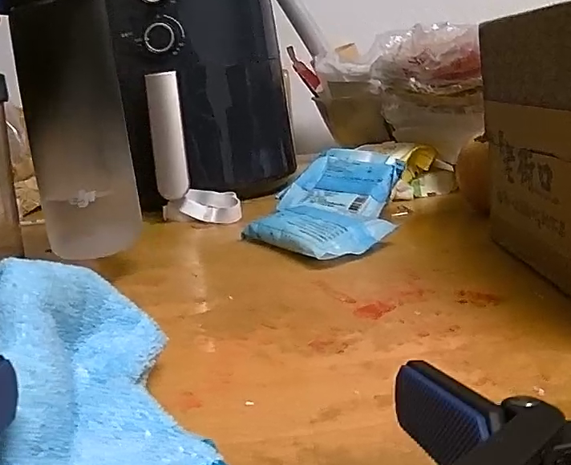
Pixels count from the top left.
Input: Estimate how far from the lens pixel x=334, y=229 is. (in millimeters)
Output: 457 mm.
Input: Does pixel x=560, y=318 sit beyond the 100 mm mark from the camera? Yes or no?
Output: Yes.
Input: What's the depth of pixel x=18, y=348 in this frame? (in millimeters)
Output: 188 mm.
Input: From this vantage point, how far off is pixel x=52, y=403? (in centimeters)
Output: 17.9 cm.
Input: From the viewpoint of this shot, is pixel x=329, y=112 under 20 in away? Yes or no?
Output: No.
